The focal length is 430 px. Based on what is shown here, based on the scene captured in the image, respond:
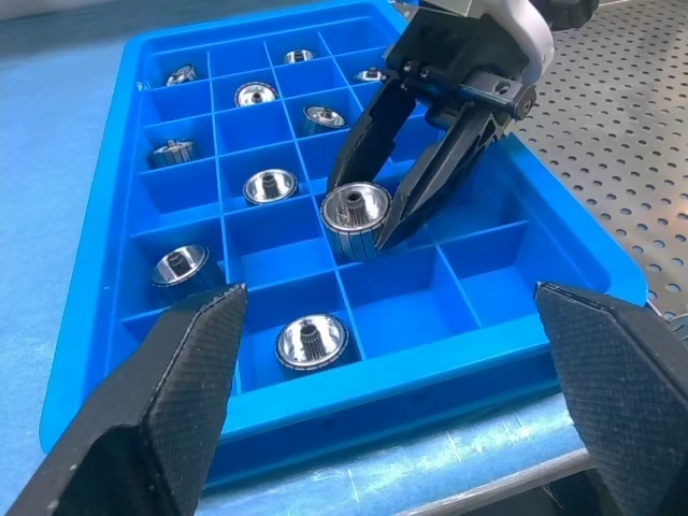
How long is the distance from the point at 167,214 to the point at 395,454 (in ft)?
0.660

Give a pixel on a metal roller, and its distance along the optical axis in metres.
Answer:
[355, 210], 0.214 metres

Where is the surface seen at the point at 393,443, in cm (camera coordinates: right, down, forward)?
(2.1, 8.0, 18.5)

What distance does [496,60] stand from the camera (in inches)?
7.63

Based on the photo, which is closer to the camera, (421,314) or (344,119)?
(421,314)

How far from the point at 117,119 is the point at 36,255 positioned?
4.56 inches

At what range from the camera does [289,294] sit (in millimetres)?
209

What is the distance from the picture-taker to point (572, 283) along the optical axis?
19.2 centimetres

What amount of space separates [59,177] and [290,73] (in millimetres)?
216

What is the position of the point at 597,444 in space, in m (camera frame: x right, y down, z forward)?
(0.047, 0.035, 0.078)

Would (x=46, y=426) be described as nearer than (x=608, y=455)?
No

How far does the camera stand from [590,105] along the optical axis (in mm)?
396

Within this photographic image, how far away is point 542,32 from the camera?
188 millimetres

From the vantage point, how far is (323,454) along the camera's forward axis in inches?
7.19

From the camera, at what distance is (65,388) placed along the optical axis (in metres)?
0.148

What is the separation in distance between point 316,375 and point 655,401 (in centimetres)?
10.9

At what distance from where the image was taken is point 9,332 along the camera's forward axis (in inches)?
9.83

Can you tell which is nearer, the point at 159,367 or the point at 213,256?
the point at 159,367
